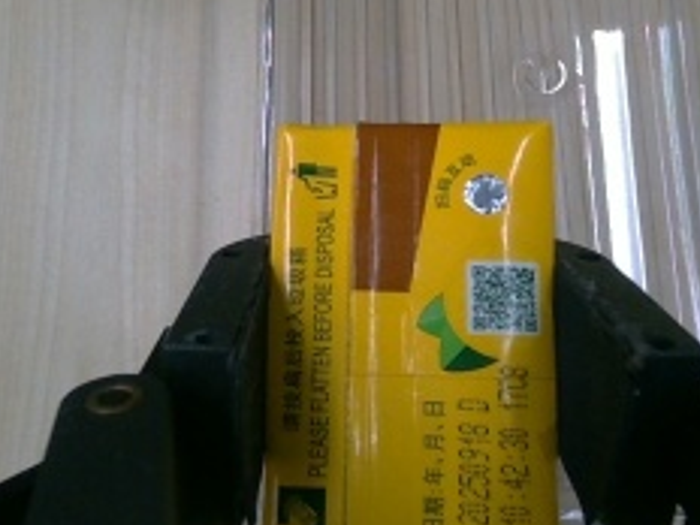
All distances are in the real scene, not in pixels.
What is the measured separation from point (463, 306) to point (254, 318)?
0.082 ft

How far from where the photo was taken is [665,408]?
6.7cm

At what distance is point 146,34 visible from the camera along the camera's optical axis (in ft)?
0.726

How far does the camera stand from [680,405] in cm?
6.7

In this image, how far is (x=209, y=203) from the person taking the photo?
210mm

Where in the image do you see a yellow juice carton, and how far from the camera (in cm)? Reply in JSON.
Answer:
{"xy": [408, 342], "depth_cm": 7.9}

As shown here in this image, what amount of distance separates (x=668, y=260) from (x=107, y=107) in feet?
0.614

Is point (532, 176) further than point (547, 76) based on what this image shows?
No

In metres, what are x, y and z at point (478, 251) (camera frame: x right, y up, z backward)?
(0.016, 0.001, -0.082)

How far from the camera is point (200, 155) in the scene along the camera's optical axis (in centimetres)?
21.3

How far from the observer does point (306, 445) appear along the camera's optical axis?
77 millimetres

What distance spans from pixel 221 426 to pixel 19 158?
184 mm

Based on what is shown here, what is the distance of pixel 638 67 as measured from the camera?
212 millimetres

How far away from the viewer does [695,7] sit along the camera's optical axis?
215 mm

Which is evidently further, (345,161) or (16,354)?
(16,354)

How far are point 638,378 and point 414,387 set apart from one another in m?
0.024

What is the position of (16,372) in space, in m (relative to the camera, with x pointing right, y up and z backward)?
(-0.105, -0.034, -0.203)
